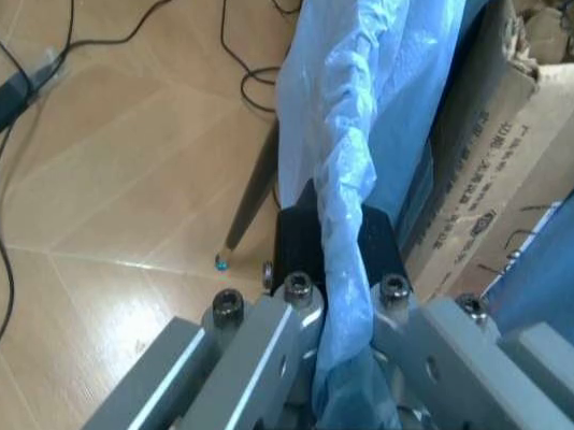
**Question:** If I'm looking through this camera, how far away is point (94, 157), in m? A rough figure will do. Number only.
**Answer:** 0.86

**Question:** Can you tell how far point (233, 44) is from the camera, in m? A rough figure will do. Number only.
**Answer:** 1.06

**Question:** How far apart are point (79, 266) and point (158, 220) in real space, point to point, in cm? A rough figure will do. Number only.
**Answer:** 18

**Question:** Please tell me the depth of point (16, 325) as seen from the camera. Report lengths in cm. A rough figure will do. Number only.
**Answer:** 73

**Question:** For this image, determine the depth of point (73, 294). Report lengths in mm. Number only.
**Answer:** 768

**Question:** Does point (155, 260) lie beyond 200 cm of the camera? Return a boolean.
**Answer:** false

